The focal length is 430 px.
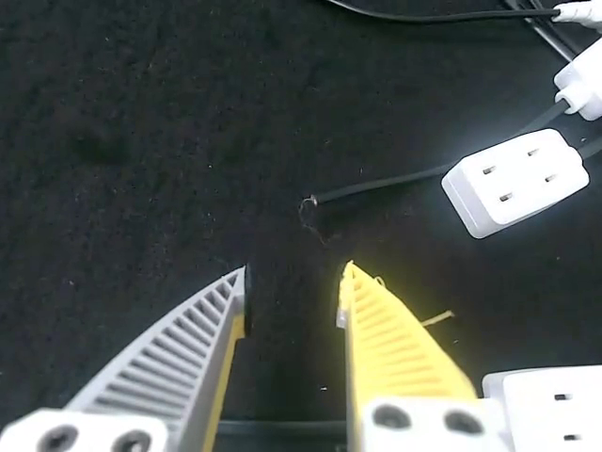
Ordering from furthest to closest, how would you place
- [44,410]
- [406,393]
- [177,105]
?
[177,105] > [44,410] > [406,393]

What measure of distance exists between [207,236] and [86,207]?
0.153ft

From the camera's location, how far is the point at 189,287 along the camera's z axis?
15.5cm

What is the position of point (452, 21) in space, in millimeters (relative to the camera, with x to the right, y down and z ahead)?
(80, -97, 210)

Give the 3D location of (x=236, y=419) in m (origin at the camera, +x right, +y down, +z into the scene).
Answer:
(-0.018, 0.066, 0.142)

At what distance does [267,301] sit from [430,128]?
0.341 feet

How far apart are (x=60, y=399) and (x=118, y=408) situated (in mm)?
79

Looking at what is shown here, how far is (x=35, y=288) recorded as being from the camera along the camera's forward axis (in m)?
0.15

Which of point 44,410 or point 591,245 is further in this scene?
point 591,245

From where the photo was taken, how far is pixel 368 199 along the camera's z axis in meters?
0.17

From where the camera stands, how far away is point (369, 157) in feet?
0.59

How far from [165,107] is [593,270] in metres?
0.19

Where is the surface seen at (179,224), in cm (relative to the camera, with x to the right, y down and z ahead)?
(-4.2, 0.2, 16.3)

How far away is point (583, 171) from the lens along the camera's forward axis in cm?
16.7

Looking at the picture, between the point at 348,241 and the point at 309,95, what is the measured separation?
0.07 m

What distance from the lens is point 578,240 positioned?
0.577 feet

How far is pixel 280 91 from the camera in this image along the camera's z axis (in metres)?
0.19

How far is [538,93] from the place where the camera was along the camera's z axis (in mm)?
200

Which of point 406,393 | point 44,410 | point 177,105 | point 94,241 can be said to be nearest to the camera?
point 406,393

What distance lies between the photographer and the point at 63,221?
0.521 ft

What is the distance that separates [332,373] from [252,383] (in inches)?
1.10

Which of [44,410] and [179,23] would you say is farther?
[179,23]

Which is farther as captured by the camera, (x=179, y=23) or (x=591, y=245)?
(x=179, y=23)
